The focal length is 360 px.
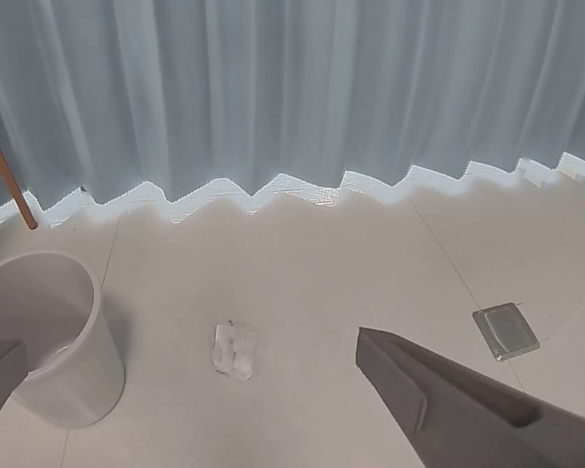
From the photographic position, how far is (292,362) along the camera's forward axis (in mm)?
660

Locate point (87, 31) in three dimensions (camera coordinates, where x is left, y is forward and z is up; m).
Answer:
(0.425, 0.608, 0.431)

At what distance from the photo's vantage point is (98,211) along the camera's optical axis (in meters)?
0.923

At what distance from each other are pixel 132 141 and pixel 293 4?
21.01 inches

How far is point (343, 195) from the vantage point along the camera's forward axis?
1.040 meters

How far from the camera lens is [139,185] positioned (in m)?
0.956

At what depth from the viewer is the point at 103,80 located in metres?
0.702

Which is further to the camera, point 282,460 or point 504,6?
point 504,6

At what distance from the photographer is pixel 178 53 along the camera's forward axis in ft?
2.275

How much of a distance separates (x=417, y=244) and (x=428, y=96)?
37.1 centimetres

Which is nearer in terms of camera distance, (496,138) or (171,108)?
(171,108)

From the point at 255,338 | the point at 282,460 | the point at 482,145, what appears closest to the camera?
the point at 282,460

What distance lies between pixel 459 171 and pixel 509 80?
293 mm

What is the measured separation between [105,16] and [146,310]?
651 mm

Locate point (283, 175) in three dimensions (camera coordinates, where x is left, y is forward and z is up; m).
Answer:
(0.023, 1.066, 0.171)

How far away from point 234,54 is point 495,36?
26.37 inches

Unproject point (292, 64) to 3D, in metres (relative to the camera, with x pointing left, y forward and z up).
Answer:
(-0.013, 0.763, 0.376)

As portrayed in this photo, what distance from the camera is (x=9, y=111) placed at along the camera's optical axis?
2.101ft

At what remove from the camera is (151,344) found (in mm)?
649

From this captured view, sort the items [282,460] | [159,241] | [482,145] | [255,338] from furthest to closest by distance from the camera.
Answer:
[482,145] > [159,241] > [255,338] > [282,460]

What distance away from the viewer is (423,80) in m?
0.853

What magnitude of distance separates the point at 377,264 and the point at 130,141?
0.687 metres

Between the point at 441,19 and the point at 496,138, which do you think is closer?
the point at 441,19
